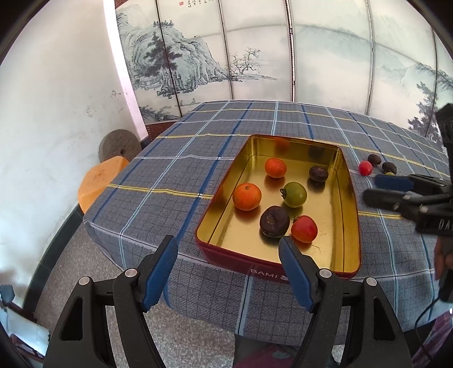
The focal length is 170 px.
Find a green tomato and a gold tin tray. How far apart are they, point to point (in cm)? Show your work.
Green tomato: at (295, 194), depth ~ 22.5 cm
Gold tin tray: at (350, 198), depth ~ 19.4 cm
Difference in the image plane ~ 7.4 cm
Depth difference = 22.5 - 19.4 = 3.1 cm
Distance = sqrt(difference in the image plane**2 + depth difference**2) = sqrt(7.4**2 + 3.1**2) = 8.0 cm
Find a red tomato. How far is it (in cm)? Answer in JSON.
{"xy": [304, 228], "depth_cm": 18.7}
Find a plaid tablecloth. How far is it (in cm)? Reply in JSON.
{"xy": [175, 175], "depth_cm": 33.3}
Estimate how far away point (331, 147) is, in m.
0.267
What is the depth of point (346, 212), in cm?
19.9
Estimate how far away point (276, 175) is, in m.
0.277
